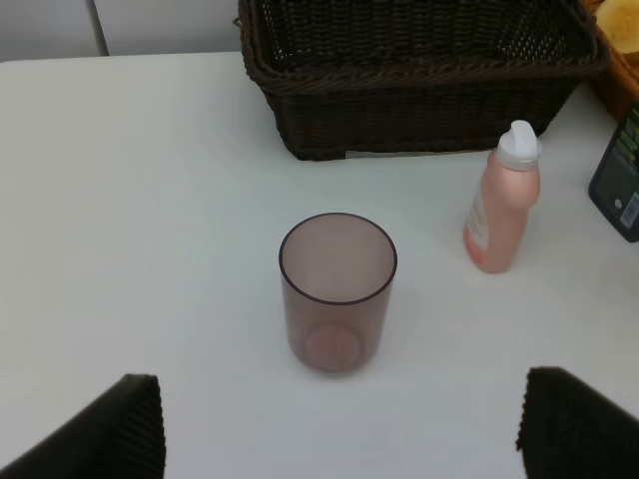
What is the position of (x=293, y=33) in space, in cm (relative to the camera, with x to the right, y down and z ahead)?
(-2.7, -20.8, 62.5)

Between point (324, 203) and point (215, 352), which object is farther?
point (324, 203)

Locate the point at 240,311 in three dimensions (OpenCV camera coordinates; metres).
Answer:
(-0.058, 0.055, 0.444)

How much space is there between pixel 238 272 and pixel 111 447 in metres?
0.37

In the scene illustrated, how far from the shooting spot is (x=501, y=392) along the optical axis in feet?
1.34

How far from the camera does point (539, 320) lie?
0.45m

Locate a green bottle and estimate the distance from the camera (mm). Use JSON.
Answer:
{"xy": [621, 180], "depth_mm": 485}

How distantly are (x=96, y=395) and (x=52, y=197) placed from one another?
19.5cm

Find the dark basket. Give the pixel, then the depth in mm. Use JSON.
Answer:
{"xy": [419, 124], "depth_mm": 523}

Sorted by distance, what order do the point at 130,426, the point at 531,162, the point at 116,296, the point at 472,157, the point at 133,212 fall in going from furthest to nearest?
1. the point at 472,157
2. the point at 133,212
3. the point at 116,296
4. the point at 531,162
5. the point at 130,426

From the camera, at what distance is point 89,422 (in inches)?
3.76

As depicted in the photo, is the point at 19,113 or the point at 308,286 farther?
the point at 19,113

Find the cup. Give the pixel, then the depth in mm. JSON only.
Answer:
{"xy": [338, 289], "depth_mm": 413}

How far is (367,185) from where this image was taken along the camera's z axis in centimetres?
53.3

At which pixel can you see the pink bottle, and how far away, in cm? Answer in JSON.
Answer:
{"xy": [501, 205], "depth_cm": 42.5}

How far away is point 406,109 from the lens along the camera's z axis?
1.655 feet

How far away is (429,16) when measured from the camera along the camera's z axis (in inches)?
24.84

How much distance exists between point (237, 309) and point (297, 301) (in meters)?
0.11

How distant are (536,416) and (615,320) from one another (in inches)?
14.93

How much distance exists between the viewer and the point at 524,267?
1.567 feet

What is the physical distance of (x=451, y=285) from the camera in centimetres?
46.4
